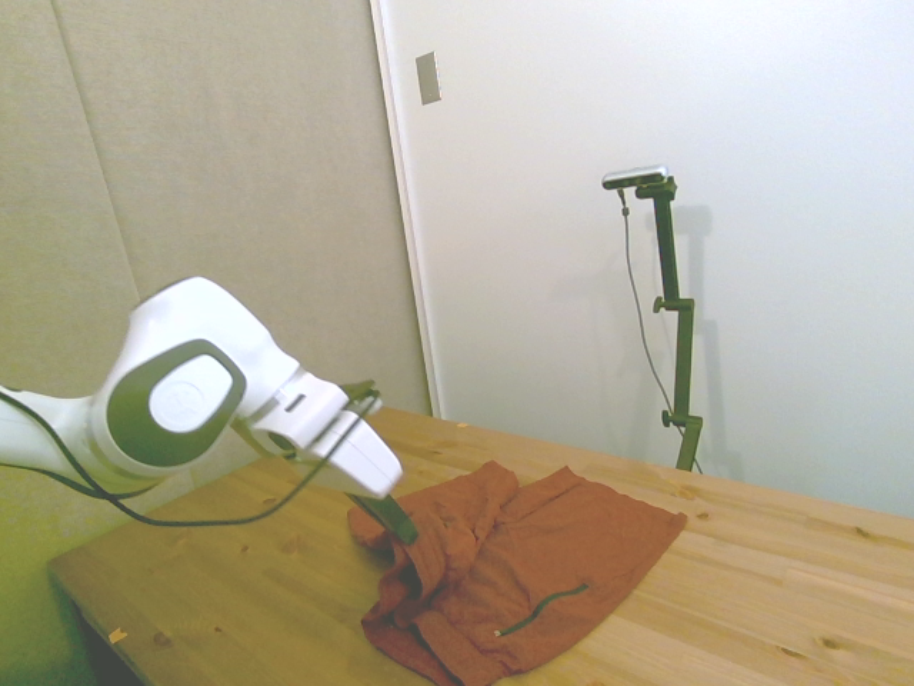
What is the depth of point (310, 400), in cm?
49.7
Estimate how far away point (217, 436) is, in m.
0.46
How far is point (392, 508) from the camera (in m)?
0.58
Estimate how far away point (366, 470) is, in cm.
48.4
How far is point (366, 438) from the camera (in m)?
0.49
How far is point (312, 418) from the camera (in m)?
0.48
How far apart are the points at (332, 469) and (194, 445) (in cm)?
13.0
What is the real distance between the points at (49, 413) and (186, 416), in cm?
14.7
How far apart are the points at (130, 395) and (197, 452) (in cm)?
6.6
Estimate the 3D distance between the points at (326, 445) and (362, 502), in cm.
12.9
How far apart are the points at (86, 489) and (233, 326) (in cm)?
19.6
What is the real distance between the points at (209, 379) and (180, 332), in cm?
5.2
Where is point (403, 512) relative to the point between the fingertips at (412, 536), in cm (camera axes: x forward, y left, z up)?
-1.6, 0.8, 3.1
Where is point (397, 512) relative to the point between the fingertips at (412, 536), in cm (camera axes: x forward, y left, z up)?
-2.0, 1.3, 3.3
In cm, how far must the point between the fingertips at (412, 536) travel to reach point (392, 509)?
4.8
